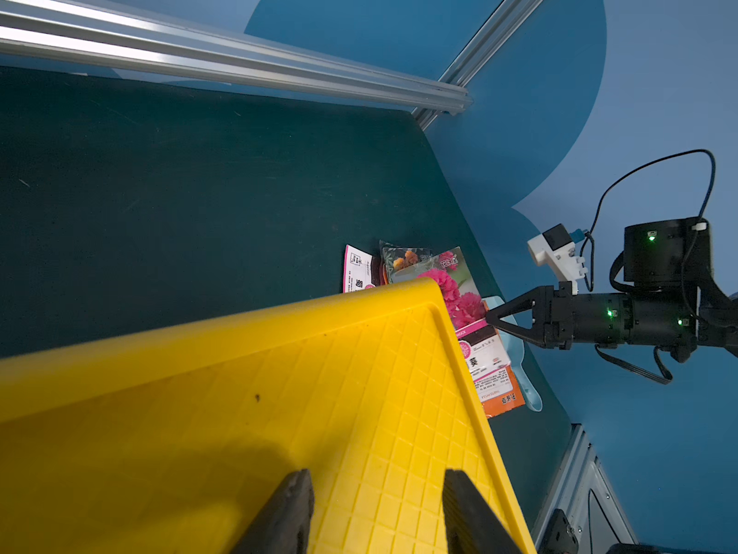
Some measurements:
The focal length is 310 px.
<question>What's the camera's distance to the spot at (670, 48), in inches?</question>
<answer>16.9 in</answer>
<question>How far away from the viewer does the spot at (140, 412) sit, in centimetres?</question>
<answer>8.0 cm</answer>
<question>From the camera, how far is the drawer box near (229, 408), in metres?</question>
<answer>0.091 m</answer>
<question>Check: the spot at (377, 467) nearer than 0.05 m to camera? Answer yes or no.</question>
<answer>No</answer>
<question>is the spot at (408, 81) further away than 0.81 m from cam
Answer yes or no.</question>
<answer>No</answer>
